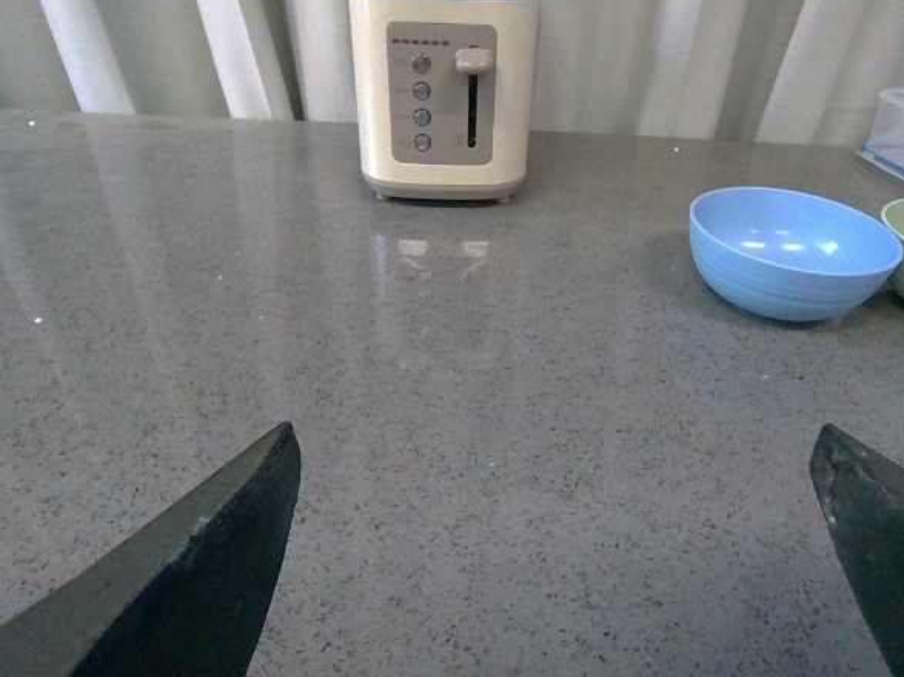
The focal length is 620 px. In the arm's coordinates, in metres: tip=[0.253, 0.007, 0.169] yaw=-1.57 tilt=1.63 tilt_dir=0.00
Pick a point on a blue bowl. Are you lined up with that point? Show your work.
Blue bowl: at (795, 251)
Spot straight below the gripper: below the picture
Offset right in the picture ≈ 0.231 m
Offset up in the picture ≈ 0.362 m
Picture right, in the arm's axes = (cos(yaw), sin(yaw)) = (cos(-1.57), sin(-1.57)) = (0.001, -1.000)
Picture up, in the arm's axes = (-sin(yaw), cos(yaw)) = (1.000, 0.001)
Move = offset right × picture right + offset up × picture up = 0.231 × (0.001, -1.000) + 0.362 × (1.000, 0.001) = (0.362, -0.231) m
Goal = tip + move = (0.253, 0.007) + (0.362, -0.231) = (0.615, -0.224) m
Distance to move = √(0.362² + (-0.231)²) = 0.429 m
Lined up (within 0.02 m)? 0.429 ≥ 0.02, so no
